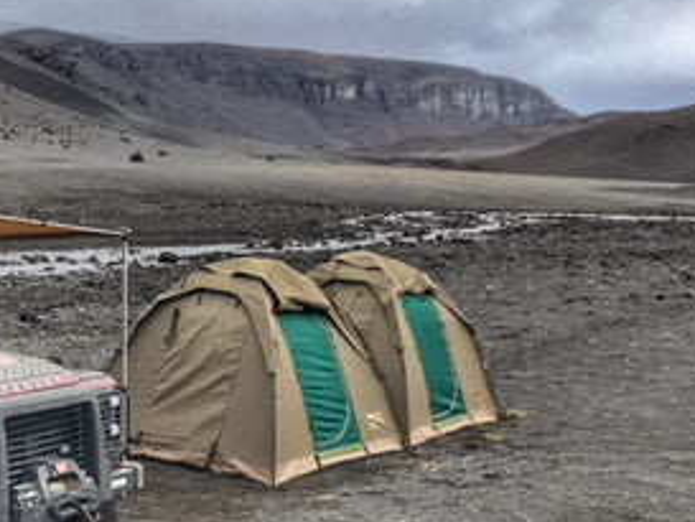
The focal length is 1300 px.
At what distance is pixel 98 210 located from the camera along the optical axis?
1905 inches

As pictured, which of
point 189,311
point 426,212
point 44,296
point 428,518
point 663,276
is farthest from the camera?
point 426,212

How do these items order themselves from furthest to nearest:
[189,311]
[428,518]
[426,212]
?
[426,212], [189,311], [428,518]

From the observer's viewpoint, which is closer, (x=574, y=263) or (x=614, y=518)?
(x=614, y=518)

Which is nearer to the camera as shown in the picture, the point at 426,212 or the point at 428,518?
the point at 428,518

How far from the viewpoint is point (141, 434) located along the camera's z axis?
41.5 feet

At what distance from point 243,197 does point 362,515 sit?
5161cm

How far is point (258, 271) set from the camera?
12721 millimetres

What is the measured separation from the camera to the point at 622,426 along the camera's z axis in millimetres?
14962

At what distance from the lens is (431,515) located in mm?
10800

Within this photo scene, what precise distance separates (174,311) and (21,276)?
56.6 feet

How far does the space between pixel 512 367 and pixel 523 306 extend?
7897 mm

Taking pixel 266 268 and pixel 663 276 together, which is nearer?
pixel 266 268

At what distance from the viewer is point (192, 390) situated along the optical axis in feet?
41.1

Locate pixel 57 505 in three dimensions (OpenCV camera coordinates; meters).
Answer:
(-1.68, 1.43, 7.42)

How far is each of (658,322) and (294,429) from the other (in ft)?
47.9

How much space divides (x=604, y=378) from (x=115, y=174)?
161 ft

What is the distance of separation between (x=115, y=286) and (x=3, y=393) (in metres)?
20.3

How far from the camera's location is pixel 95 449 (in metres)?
7.88

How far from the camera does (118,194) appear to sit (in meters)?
55.2

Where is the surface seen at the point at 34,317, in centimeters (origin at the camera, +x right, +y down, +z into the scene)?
(-561, 101, 2282)

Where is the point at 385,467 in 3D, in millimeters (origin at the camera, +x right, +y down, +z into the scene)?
(357, 2005, 12775)

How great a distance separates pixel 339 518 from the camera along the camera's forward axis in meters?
10.6
